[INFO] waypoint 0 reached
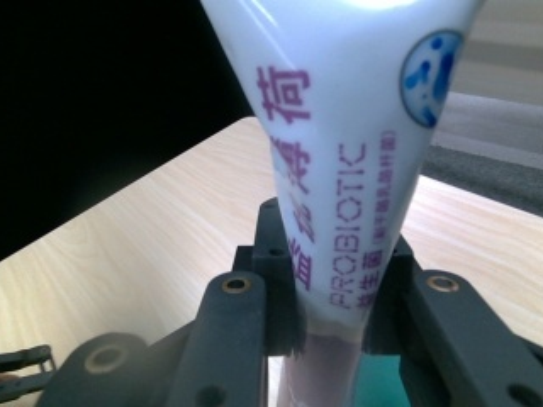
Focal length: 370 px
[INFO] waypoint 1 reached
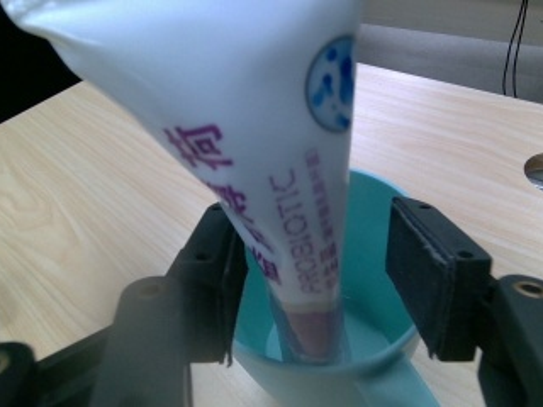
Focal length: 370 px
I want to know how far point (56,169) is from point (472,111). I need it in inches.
As the crow flies, point (56,169) to point (472,111) is 16.0 in.

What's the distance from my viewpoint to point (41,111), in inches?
From where the picture was taken, point (41,111) is about 18.9 in away.

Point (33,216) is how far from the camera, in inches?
The camera depth at point (33,216) is 13.2 in.

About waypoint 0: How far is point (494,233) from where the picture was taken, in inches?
The camera sees point (494,233) at a depth of 14.4 in.

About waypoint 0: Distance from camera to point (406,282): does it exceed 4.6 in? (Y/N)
N.

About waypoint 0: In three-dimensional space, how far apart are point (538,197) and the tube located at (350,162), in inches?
Measured point to point, point (538,197) and the tube located at (350,162) are 60.1 in apart.

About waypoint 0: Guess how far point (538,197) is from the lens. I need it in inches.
Looking through the camera, point (538,197) is about 49.5 in away.

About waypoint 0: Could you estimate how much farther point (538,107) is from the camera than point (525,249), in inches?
The distance from the camera to point (538,107) minus the distance to point (525,249) comes out to 35.6 in.

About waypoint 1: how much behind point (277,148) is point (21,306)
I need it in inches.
From the camera, point (21,306) is more distant than point (277,148) by 8.7 in.

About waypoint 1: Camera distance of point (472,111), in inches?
Looking through the camera, point (472,111) is about 12.8 in away.

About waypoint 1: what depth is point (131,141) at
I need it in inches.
The depth of point (131,141) is 15.4 in.

